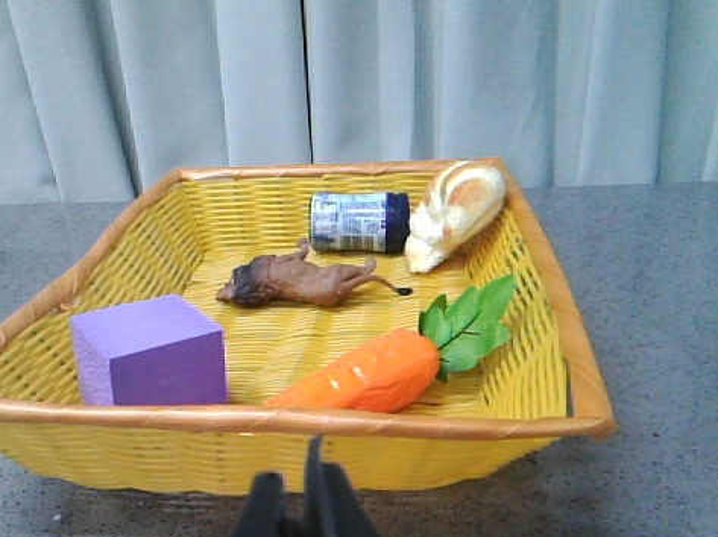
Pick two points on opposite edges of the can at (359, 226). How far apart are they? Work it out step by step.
Physical span: about 4.5 cm
Opposite edges: (359, 194), (359, 251)
Span in the image = 251 - 194 = 57 px
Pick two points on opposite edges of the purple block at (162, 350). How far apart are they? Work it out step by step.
Physical span: about 7.4 cm
Opposite edges: (76, 358), (224, 346)
Span in the image = sqrt((224 - 76)^2 + (358 - 346)^2) = 148 px
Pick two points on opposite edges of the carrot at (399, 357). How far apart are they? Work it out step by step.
Physical span: about 3.6 cm
Opposite edges: (385, 333), (421, 393)
Span in the image = sqrt((421 - 385)^2 + (393 - 333)^2) = 70 px
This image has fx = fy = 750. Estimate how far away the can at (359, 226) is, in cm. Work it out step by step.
Distance = focal length * physical span / span in the image = 750 * 4.5 / 57 = 59.2 cm
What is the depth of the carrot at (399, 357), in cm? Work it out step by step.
Distance = focal length * physical span / span in the image = 750 * 3.6 / 70 = 38.6 cm
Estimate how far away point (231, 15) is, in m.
0.702
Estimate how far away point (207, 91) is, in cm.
75.8
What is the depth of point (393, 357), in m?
0.375
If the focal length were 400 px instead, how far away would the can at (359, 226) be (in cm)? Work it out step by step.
Distance = focal length * physical span / span in the image = 400 * 4.5 / 57 = 31.6 cm
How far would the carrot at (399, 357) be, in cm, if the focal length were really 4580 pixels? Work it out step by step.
Distance = focal length * physical span / span in the image = 4580 * 3.6 / 70 = 235.5 cm
